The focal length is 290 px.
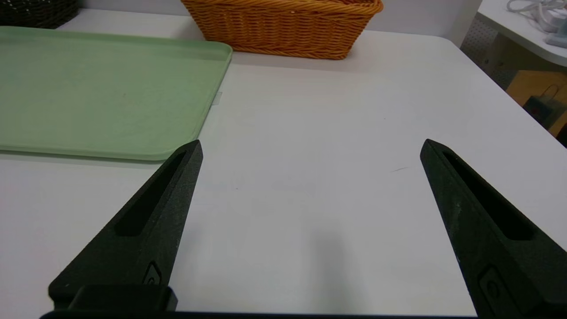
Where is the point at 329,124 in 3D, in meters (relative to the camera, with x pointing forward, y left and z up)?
(0.322, -0.049, 0.041)

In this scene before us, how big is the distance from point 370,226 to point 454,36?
1.767 feet

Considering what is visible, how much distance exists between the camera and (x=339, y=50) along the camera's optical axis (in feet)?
1.442

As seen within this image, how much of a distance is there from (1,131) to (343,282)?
0.345 meters

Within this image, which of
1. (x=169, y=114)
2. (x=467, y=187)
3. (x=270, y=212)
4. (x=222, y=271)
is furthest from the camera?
(x=169, y=114)

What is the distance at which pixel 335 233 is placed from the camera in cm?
21.7

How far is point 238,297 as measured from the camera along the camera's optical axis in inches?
7.04

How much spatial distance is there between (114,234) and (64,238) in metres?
0.175

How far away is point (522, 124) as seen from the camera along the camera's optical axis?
35.0cm

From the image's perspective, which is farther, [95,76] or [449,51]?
[449,51]

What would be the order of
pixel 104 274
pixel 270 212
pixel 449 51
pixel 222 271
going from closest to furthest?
pixel 104 274 < pixel 222 271 < pixel 270 212 < pixel 449 51

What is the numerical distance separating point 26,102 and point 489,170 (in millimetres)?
496

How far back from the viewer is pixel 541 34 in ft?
2.062

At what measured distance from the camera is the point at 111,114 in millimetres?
310

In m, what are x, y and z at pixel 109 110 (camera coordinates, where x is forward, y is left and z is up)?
(0.314, 0.194, 0.056)

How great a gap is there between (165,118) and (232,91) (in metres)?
0.093

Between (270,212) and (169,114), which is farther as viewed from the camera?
(169,114)

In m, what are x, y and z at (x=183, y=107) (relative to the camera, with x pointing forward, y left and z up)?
(0.327, 0.117, 0.061)

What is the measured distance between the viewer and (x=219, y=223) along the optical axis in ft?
0.714

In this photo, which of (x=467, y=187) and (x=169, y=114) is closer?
(x=467, y=187)

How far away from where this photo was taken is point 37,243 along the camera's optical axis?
0.196 m

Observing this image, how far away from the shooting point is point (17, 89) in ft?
1.091

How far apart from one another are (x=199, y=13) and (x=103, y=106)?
0.618 ft
